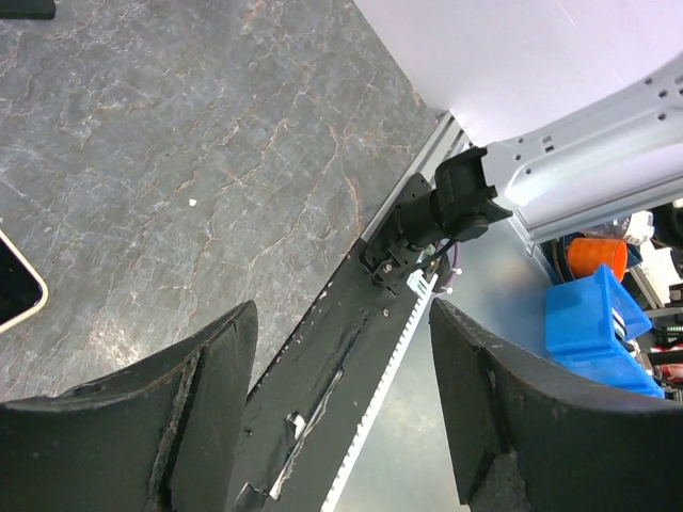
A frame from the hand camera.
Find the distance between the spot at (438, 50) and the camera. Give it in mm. 681
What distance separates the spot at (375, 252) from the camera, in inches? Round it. 20
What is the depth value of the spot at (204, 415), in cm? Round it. 10
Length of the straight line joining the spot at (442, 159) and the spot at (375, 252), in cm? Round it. 27
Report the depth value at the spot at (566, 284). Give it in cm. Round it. 76
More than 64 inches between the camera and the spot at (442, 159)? no
